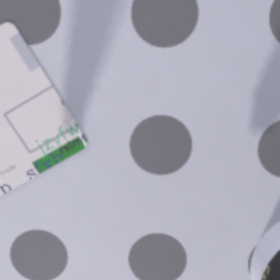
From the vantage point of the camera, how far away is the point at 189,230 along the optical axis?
0.170 metres

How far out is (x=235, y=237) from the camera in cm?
17.0

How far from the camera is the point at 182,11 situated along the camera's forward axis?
0.479 ft

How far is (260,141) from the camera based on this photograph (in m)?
0.158

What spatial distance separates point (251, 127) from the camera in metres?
0.157

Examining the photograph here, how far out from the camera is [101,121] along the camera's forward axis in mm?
158
